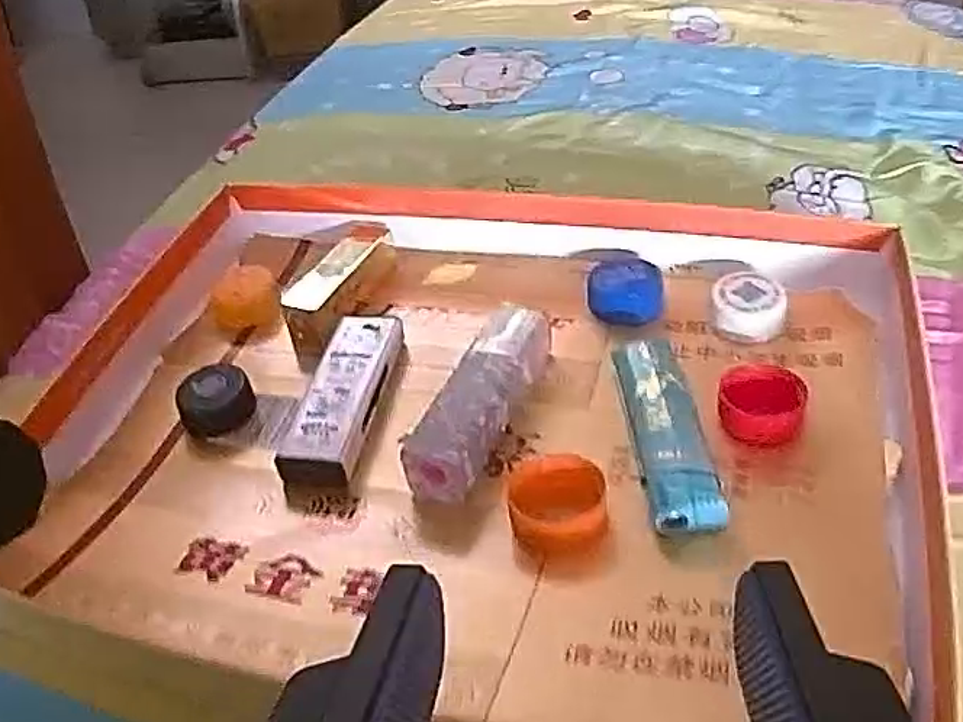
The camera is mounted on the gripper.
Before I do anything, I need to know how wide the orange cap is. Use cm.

The orange cap is approximately 3.1 cm in width.

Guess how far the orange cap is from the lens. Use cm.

The camera sees the orange cap at a depth of 27.4 cm.

